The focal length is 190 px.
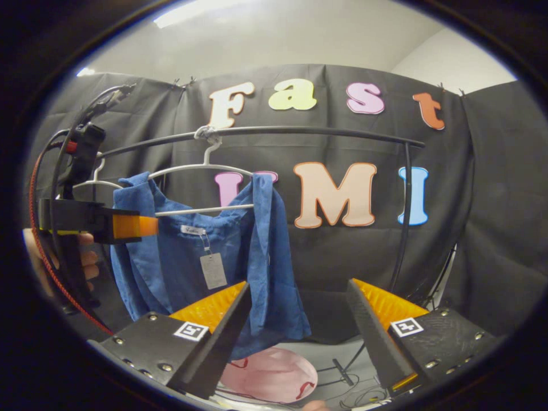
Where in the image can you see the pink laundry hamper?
(270, 374)

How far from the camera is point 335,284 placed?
0.759 m

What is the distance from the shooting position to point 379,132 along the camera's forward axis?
0.662 meters

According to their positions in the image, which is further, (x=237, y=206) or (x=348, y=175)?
(x=348, y=175)

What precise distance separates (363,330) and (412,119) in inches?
39.39

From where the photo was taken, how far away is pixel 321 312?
793 mm

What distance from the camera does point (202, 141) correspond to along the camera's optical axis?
846mm

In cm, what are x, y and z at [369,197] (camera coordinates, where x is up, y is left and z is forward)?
(4.2, -39.7, 68.8)

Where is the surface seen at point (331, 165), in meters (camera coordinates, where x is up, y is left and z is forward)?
(0.188, -0.234, 0.713)

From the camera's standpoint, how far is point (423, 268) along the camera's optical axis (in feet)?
2.122

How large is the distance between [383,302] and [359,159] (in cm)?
72.8

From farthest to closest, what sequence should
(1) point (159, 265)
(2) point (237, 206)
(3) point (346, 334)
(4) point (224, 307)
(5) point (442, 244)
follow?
1. (3) point (346, 334)
2. (5) point (442, 244)
3. (2) point (237, 206)
4. (1) point (159, 265)
5. (4) point (224, 307)

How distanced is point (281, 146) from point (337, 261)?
0.627 metres

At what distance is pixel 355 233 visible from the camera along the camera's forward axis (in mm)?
722

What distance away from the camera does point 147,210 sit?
8.80 inches

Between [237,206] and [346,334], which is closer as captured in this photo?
[237,206]

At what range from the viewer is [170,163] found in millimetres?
888

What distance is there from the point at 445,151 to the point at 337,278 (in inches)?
36.57
